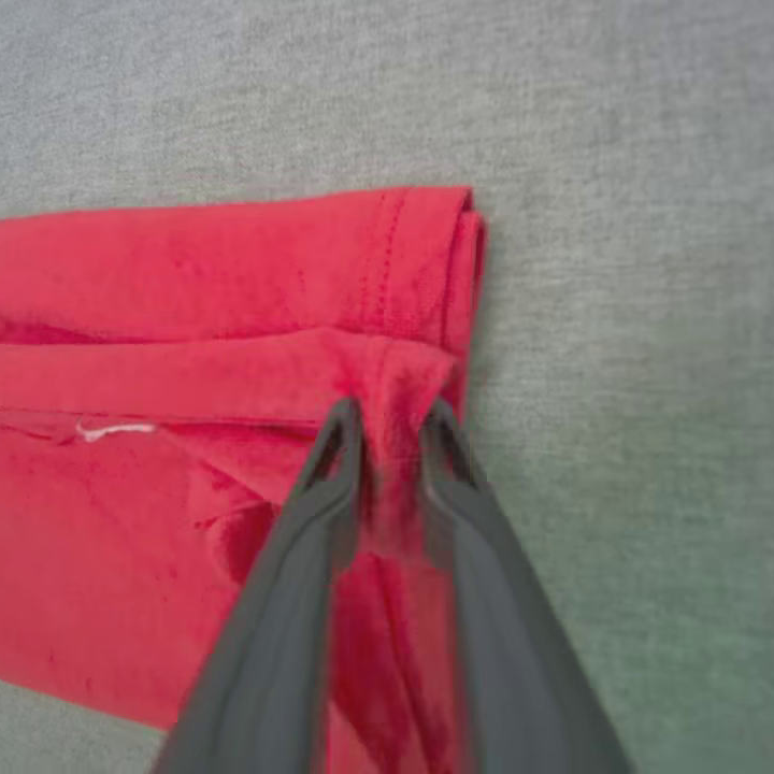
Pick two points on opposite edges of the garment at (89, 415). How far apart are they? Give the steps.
Physical size ≈ 14.0 cm
Opposite edges: (89, 212), (89, 705)
Size in the image = 705 − 212 = 493 px
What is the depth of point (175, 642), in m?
0.13
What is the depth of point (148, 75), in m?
0.16
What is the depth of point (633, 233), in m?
0.11
